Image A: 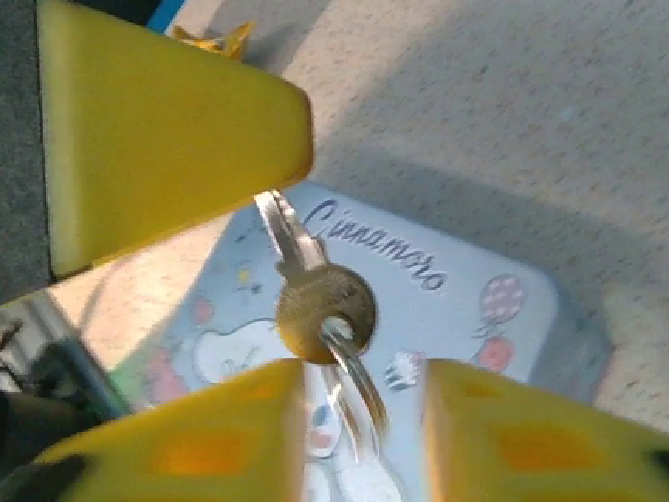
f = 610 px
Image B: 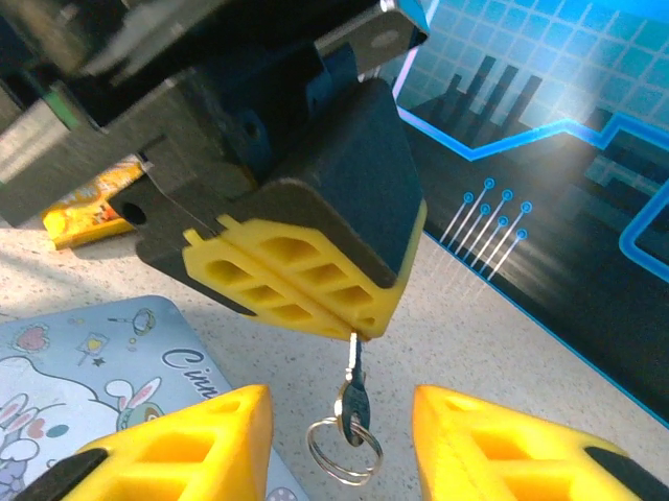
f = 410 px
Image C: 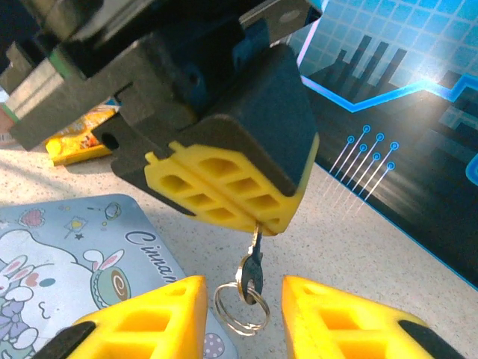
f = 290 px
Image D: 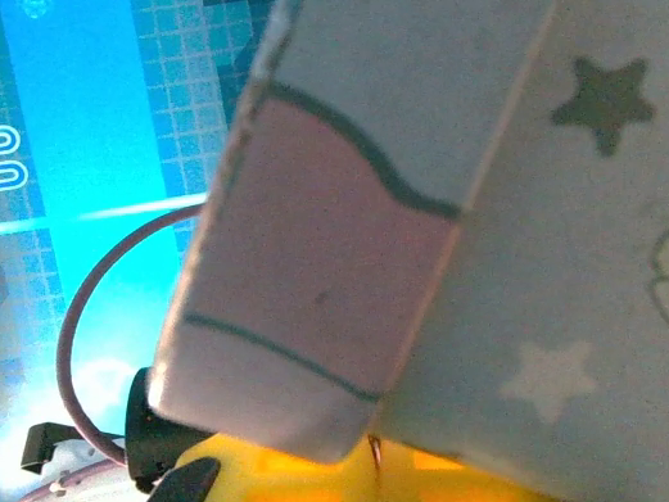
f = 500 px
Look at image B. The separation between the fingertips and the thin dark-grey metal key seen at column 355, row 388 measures 0.7 inches.
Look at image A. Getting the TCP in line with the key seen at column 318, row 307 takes 0.3 inches left and 0.4 inches up.
